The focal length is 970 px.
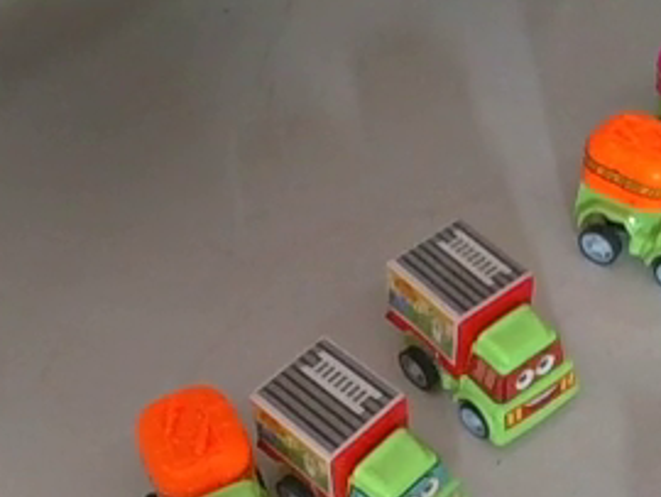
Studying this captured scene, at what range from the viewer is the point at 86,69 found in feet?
1.31

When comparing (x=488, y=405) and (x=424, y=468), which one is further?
(x=488, y=405)

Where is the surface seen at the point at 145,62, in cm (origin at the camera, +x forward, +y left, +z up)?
(39.8, 7.5, 7.4)

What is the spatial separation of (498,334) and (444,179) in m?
0.10

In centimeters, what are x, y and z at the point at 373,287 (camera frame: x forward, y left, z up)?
(30.0, -1.3, -1.3)

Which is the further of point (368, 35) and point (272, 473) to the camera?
point (368, 35)

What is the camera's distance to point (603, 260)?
0.29 m

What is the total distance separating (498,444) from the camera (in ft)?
0.83

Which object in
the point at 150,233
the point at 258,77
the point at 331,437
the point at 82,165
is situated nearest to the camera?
the point at 331,437

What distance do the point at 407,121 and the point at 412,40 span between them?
4.9 cm

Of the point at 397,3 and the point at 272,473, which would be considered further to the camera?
the point at 397,3

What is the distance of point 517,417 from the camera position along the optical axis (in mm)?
248

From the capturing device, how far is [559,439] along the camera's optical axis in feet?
0.84

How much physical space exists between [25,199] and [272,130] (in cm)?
9.3

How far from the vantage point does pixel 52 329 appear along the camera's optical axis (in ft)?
0.99

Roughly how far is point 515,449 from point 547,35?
7.31 inches

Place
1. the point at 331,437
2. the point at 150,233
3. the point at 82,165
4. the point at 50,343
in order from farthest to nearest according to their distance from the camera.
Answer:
the point at 82,165, the point at 150,233, the point at 50,343, the point at 331,437

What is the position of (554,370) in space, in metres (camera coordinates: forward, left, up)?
(0.251, -0.058, -0.032)

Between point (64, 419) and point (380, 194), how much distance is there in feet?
0.42

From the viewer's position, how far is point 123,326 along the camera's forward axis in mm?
300

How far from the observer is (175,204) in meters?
0.34

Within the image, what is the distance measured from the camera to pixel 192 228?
0.33 m

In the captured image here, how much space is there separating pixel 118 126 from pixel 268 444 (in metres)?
0.18
